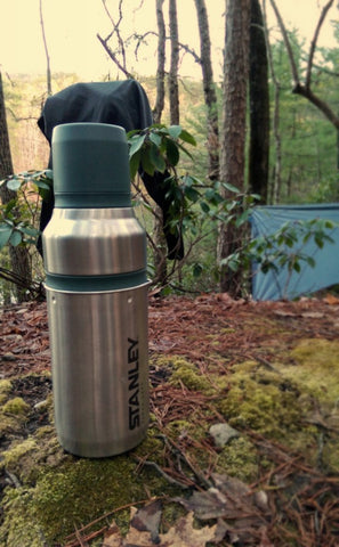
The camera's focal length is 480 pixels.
(1) Along the viewing direction, how far away is the teal plastic lid (mm)? Roughly is fine. Just the number.
Solution: 415
(2) How far into the scene is the stanley thermos near column 97, row 294, counting from the camera (mm)? Roughly is fine. Just the number.
Solution: 420
(3) distance camera pixel column 105, row 370
Measure in mm. Roughly is fine. Just the number.
Solution: 432
(4) Please report the distance between the lens and pixel column 78, row 145. Measure in mm. Roughly is fine. Just the number.
Solution: 415
